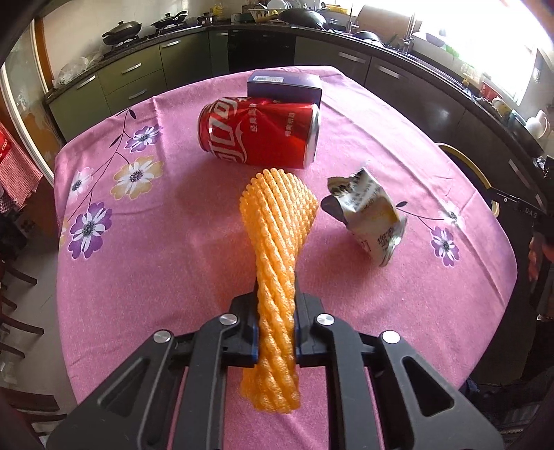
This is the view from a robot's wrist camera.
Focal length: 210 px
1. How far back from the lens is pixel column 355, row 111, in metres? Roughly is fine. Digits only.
0.31
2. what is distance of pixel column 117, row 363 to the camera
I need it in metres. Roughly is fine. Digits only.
0.11
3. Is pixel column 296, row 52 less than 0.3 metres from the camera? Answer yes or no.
No
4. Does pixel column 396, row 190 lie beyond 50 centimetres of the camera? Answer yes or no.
No
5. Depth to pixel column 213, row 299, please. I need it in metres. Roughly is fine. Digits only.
0.15
